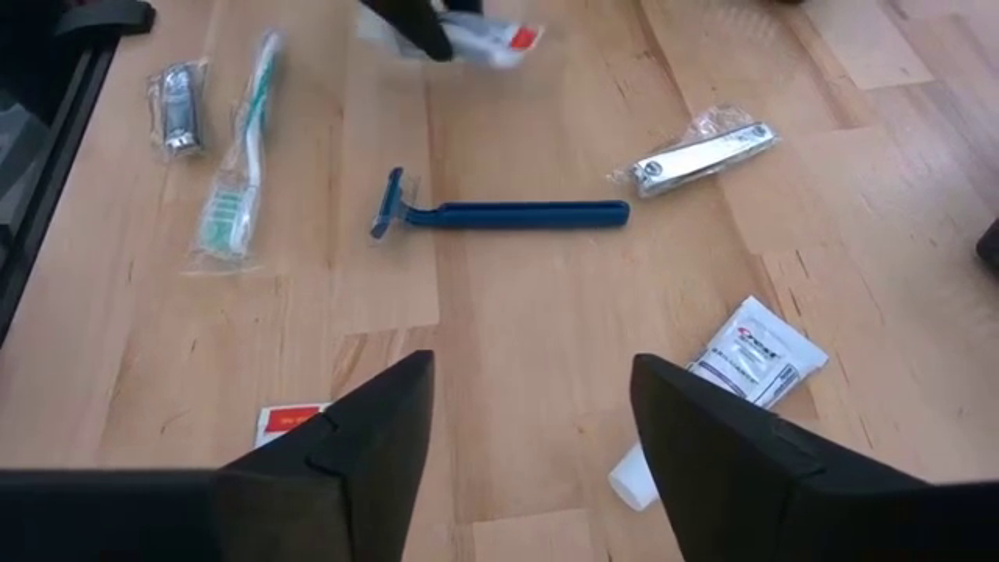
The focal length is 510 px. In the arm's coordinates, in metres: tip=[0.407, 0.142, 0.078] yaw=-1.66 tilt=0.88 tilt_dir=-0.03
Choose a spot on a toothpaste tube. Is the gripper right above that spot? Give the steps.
Toothpaste tube: at (756, 358)
Going straight down, the gripper lands at: (542, 454)
Error right in the picture ≈ 0.082 m
Error up in the picture ≈ 0.031 m
Picture right, in the arm's axes = (cos(yaw), sin(yaw)) = (cos(-1.66), sin(-1.66)) = (-0.089, -0.996)
Picture up, in the arm's axes = (-sin(yaw), cos(yaw)) = (0.996, -0.089)
Move = error right × picture right + error up × picture up = 0.082 × (-0.089, -0.996) + 0.031 × (0.996, -0.089) = (0.024, -0.084) m
New position = tip + move = (0.407, 0.142) + (0.024, -0.084) = (0.431, 0.058) m
Distance to move = √(0.024² + (-0.084)²) = 0.087 m
Lined up (within 0.02 m)? 0.087 ≥ 0.02, so no
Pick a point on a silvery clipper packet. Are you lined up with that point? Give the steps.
Silvery clipper packet: at (704, 153)
Going straight down, the gripper lands at: (542, 454)
Error right in the picture ≈ 0.082 m
Error up in the picture ≈ 0.134 m
Picture right, in the arm's axes = (cos(yaw), sin(yaw)) = (cos(-1.66), sin(-1.66)) = (-0.089, -0.996)
Picture up, in the arm's axes = (-sin(yaw), cos(yaw)) = (0.996, -0.089)
Move = error right × picture right + error up × picture up = 0.082 × (-0.089, -0.996) + 0.134 × (0.996, -0.089) = (0.126, -0.094) m
New position = tip + move = (0.407, 0.142) + (0.126, -0.094) = (0.533, 0.048) m
Distance to move = √(0.126² + (-0.094)²) = 0.157 m
Lined up (within 0.02 m)? 0.157 ≥ 0.02, so no
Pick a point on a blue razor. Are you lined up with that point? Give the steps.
Blue razor: at (500, 214)
Going straight down, the gripper lands at: (542, 454)
Error right in the picture ≈ -0.014 m
Error up in the picture ≈ 0.104 m
Picture right, in the arm's axes = (cos(yaw), sin(yaw)) = (cos(-1.66), sin(-1.66)) = (-0.089, -0.996)
Picture up, in the arm's axes = (-sin(yaw), cos(yaw)) = (0.996, -0.089)
Move = error right × picture right + error up × picture up = -0.014 × (-0.089, -0.996) + 0.104 × (0.996, -0.089) = (0.105, 0.005) m
New position = tip + move = (0.407, 0.142) + (0.105, 0.005) = (0.512, 0.147) m
Distance to move = √(0.105² + 0.005²) = 0.105 m
Lined up (within 0.02 m)? 0.105 ≥ 0.02, so no
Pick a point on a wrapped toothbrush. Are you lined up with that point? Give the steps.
Wrapped toothbrush: at (242, 172)
Going straight down, the gripper lands at: (542, 454)
Error right in the picture ≈ -0.147 m
Error up in the picture ≈ 0.140 m
Picture right, in the arm's axes = (cos(yaw), sin(yaw)) = (cos(-1.66), sin(-1.66)) = (-0.089, -0.996)
Picture up, in the arm's axes = (-sin(yaw), cos(yaw)) = (0.996, -0.089)
Move = error right × picture right + error up × picture up = -0.147 × (-0.089, -0.996) + 0.140 × (0.996, -0.089) = (0.153, 0.134) m
New position = tip + move = (0.407, 0.142) + (0.153, 0.134) = (0.560, 0.276) m
Distance to move = √(0.153² + 0.134²) = 0.203 m
Lined up (within 0.02 m)? 0.203 ≥ 0.02, so no
